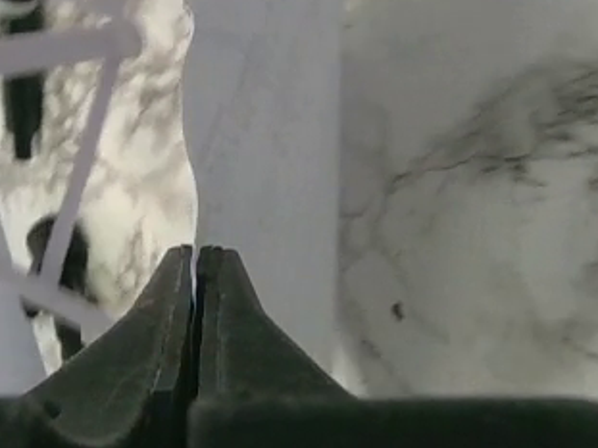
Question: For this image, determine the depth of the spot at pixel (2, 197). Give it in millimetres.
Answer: Depth: 855 mm.

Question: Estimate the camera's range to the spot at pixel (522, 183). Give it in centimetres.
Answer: Close to 28.8 cm.

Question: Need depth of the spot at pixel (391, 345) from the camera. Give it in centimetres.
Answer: Looks like 37.3 cm.

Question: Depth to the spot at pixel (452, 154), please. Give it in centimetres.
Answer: About 31.0 cm.

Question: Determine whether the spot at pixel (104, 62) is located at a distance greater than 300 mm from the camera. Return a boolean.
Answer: True

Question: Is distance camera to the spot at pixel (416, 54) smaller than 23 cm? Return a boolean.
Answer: False

